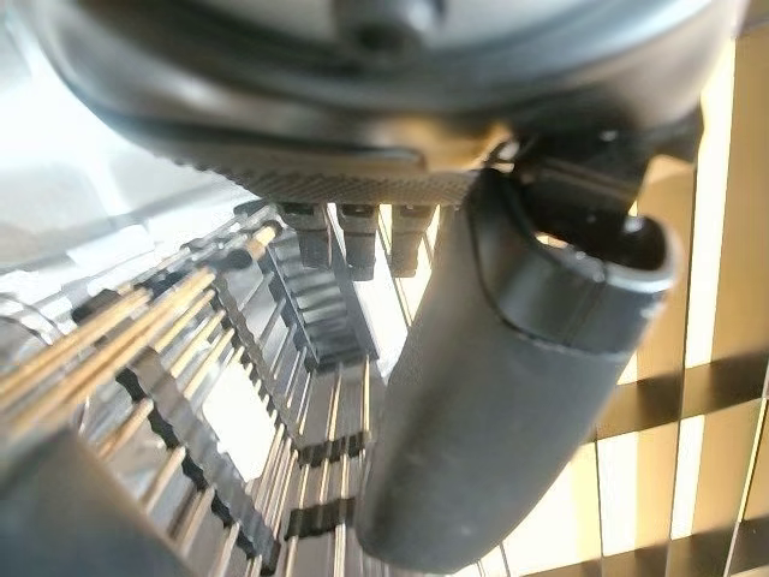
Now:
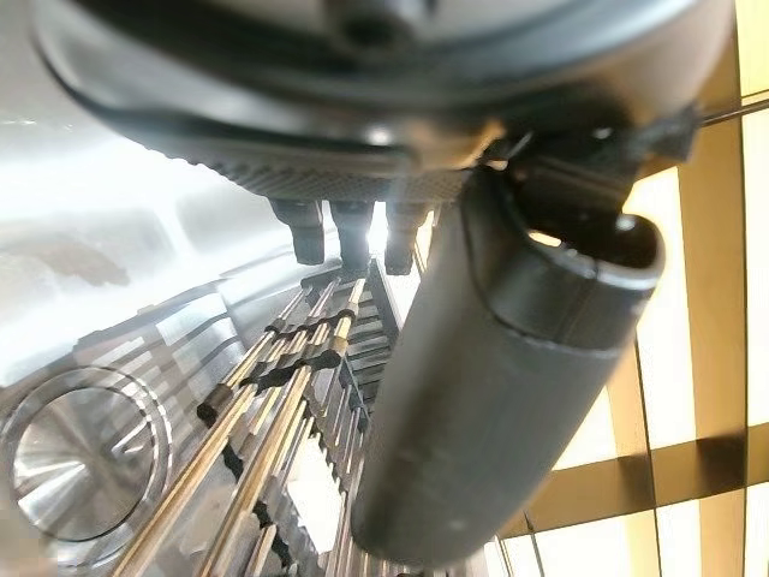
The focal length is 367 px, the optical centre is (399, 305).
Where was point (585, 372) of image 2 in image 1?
on the gripper
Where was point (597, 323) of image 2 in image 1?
on the gripper
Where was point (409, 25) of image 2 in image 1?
moved
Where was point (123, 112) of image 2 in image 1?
on the gripper
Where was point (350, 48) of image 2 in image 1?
on the gripper
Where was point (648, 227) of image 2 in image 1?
on the gripper
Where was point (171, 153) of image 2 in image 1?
on the gripper
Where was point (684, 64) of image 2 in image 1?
on the gripper
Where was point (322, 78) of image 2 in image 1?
on the gripper
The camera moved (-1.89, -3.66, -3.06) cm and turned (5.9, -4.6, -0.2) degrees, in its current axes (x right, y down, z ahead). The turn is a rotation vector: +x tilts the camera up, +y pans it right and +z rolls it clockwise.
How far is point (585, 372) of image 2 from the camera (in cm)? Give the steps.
Match in image 1: it moves with the camera, so can't triangulate
Estimated depth ≈ 5.2 cm
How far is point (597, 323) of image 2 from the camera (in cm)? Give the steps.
Match in image 1: it moves with the camera, so can't triangulate
Estimated depth ≈ 4.7 cm
